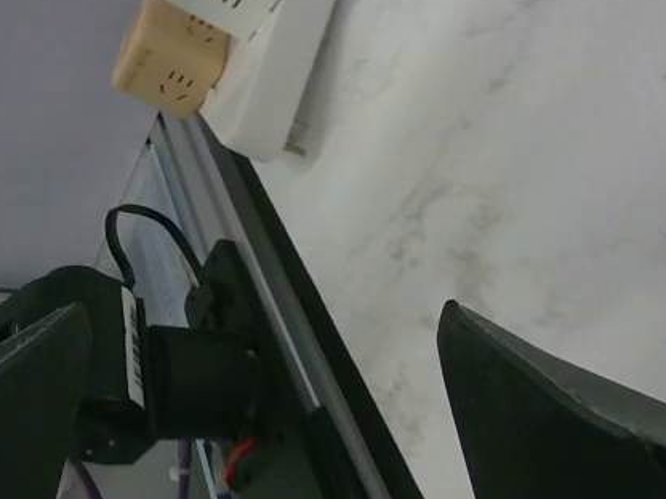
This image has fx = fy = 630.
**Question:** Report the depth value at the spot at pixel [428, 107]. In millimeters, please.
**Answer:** Roughly 295 millimeters.

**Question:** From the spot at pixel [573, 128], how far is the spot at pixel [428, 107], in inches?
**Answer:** Around 3.1 inches, point to point.

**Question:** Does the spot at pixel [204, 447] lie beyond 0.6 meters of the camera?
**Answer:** no

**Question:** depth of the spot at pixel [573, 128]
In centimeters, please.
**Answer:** Somewhere near 23.3 centimeters.

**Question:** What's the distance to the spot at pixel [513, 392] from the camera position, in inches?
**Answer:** I'd say 4.3 inches.

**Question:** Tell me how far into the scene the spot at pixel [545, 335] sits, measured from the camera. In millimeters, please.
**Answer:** Roughly 232 millimeters.

